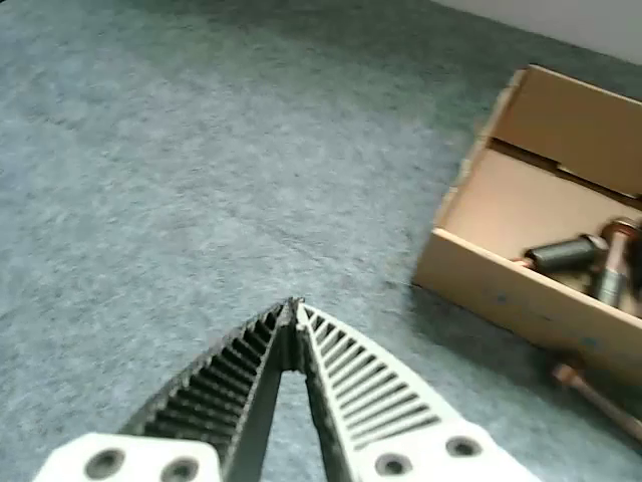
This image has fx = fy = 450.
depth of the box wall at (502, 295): 22.1 cm
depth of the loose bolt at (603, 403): 22.2 cm
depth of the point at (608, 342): 20.7 cm
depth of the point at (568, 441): 21.3 cm
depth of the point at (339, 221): 27.9 cm
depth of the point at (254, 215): 28.0 cm
